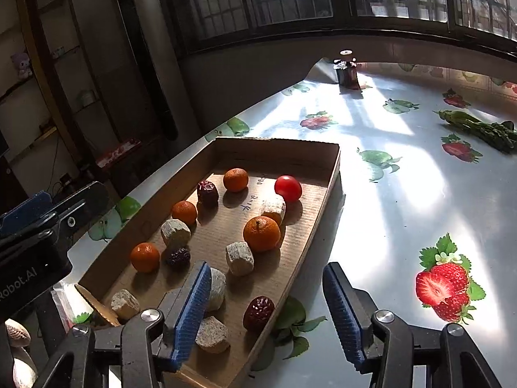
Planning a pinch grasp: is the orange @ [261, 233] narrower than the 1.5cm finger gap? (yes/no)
no
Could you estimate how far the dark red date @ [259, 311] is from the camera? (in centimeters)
~17.8cm
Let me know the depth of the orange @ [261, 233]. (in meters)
~0.229m
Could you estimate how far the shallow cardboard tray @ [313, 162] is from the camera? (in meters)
~0.335m
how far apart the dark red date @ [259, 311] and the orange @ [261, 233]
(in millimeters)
~74mm
